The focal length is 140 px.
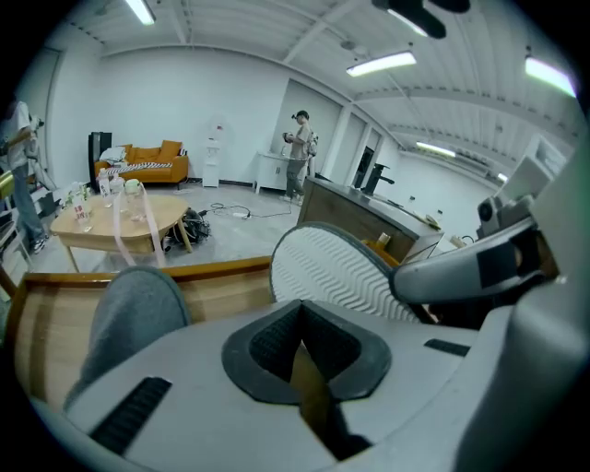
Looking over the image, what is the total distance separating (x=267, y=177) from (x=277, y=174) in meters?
0.19

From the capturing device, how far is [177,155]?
5.948 ft

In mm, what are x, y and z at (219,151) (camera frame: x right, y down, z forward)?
(-1350, -1410, 1993)

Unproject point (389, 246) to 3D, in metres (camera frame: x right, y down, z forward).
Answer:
(0.219, 0.031, 0.303)

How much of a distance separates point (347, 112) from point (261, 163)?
256.7 centimetres

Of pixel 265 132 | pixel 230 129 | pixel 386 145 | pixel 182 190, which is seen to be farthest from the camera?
pixel 386 145

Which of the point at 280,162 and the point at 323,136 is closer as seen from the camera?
the point at 280,162

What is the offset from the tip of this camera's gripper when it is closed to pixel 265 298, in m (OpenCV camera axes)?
(-0.045, 0.020, 0.038)

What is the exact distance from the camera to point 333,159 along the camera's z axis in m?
3.29

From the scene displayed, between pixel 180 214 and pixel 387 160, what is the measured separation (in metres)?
5.51

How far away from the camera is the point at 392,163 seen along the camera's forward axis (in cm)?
409.7

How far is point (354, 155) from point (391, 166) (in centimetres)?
177.2

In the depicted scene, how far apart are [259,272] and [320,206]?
0.41 meters

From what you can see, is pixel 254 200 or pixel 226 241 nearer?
pixel 226 241

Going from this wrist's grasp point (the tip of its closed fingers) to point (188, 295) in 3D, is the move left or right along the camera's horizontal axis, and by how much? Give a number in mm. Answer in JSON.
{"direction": "left", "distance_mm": 122}

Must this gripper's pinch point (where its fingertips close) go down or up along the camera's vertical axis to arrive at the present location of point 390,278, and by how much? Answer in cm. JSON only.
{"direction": "up", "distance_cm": 2.4}

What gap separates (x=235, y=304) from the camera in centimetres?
13.0

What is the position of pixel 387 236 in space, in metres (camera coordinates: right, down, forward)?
(0.201, 0.006, 0.285)

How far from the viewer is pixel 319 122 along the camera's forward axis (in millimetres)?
2722

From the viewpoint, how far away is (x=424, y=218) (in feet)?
1.93

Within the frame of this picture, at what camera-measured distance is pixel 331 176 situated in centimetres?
368.1

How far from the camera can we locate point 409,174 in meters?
3.88

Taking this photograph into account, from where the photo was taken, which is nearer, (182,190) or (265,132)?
(182,190)

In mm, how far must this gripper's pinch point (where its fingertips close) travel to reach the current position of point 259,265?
84

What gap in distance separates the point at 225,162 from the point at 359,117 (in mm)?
3559

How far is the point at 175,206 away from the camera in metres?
0.61

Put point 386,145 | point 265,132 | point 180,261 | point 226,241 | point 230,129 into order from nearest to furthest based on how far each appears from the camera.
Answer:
point 180,261
point 226,241
point 230,129
point 265,132
point 386,145
